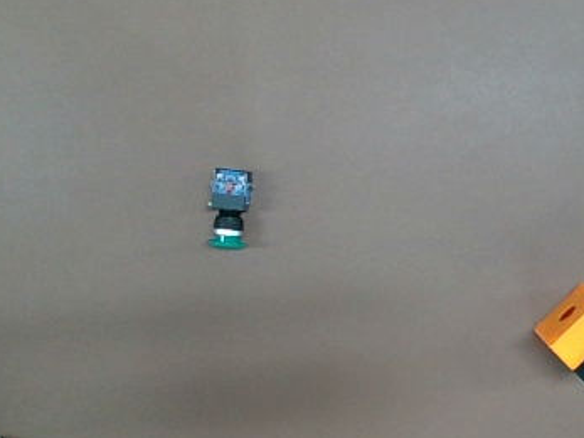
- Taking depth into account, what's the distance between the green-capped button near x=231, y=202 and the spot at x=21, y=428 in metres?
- I'd say 0.348 meters.
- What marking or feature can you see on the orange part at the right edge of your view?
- It has a dark reddish oval on it that looks like a hole.
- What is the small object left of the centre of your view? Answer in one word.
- Button
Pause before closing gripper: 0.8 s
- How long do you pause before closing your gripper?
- 0.8 s
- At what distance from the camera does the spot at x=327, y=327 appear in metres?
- Roughly 0.684 meters.
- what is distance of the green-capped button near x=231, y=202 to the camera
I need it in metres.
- 0.662 meters or so.
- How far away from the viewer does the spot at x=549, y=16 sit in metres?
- The camera is 0.626 meters from the spot at x=549, y=16.
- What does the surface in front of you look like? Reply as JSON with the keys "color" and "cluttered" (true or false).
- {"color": "greyish brown", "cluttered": false}
